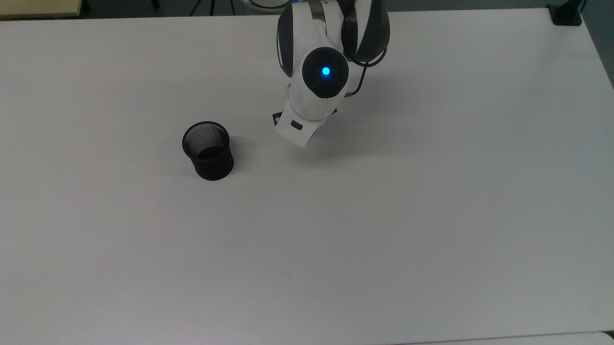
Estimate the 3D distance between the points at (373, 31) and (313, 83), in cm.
13.9
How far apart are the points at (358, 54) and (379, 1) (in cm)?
8.7
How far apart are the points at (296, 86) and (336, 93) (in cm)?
6.0
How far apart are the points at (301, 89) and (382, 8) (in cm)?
18.7
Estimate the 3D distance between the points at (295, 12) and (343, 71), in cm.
12.5
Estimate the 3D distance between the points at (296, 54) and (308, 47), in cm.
2.6
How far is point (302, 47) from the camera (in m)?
0.629
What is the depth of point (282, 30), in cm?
66.0
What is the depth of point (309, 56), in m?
0.611
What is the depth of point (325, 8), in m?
0.657
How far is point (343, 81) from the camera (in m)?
0.622
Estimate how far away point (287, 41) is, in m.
0.655
